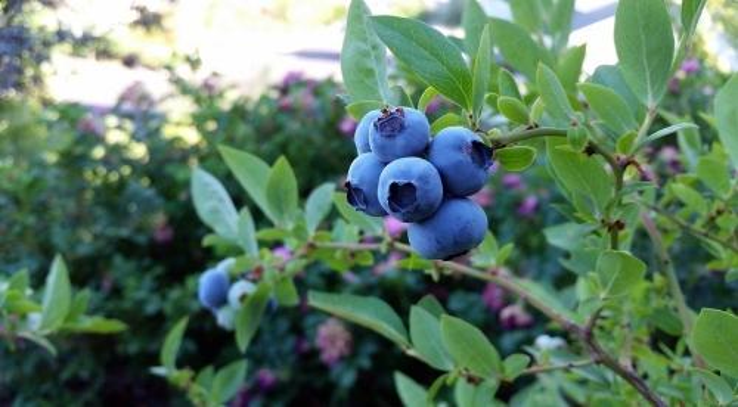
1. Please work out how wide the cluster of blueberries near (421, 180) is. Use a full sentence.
The cluster of blueberries near (421, 180) is approximately 3.2 cm in width.
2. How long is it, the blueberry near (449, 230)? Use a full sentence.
At full length, the blueberry near (449, 230) measures close to 1.5 cm.
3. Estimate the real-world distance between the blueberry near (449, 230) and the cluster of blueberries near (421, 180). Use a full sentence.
In the real scene, the blueberry near (449, 230) and the cluster of blueberries near (421, 180) are separated by 1.3 cm, point to point.
